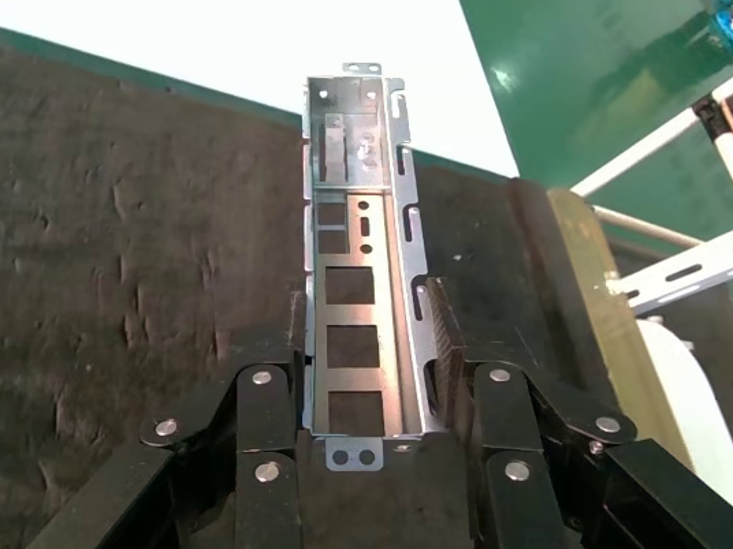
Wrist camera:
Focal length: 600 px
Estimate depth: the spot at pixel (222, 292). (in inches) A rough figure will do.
8 in
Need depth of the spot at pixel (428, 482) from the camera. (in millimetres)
213 mm
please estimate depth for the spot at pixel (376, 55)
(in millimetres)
509 mm
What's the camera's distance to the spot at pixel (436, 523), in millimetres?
208 mm
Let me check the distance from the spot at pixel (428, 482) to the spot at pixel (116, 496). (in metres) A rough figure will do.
0.15 m
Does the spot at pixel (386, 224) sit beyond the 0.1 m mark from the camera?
yep
